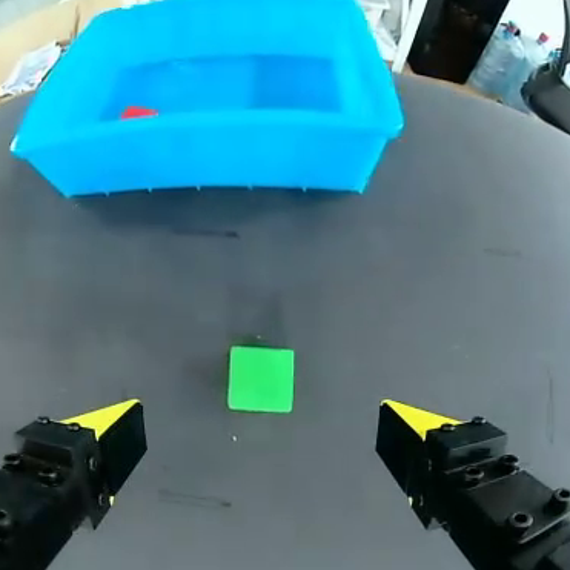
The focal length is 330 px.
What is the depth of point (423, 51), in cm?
107.2
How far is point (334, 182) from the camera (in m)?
0.190
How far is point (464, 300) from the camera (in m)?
0.181
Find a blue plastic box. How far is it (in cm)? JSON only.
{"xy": [268, 86], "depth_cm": 22.3}
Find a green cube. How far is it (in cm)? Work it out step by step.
Position in the image: (260, 372)
Endpoints: (229, 377), (294, 382)
Size in the image = √((294 - 229)² + (382 - 377)²) = 65 px
True size ≈ 2.9 cm
Distance from the camera = focal length × true size / size in the image = 330 × 2.9 / 65 = 14.7 cm
